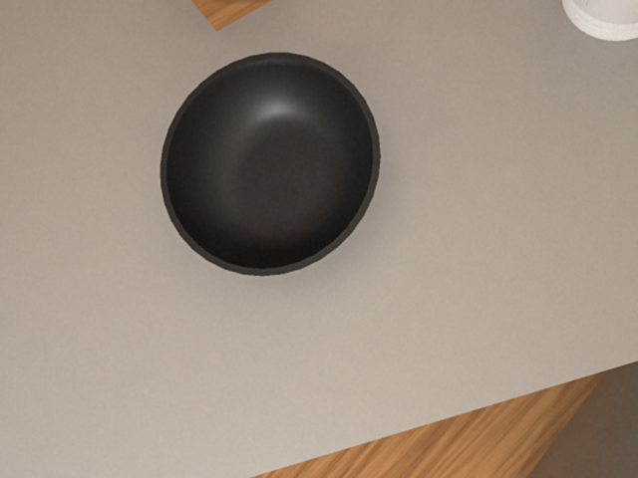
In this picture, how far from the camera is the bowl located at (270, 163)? That's 30.9 cm.
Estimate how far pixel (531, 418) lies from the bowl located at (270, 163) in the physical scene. About 53.5 cm apart.
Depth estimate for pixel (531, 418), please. Depth: 72.5 cm.
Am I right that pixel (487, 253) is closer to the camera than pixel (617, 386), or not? yes
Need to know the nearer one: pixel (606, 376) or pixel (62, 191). Going with pixel (62, 191).
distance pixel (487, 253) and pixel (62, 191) About 20.6 cm apart.
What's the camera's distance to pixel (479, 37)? 29.9 cm from the camera.
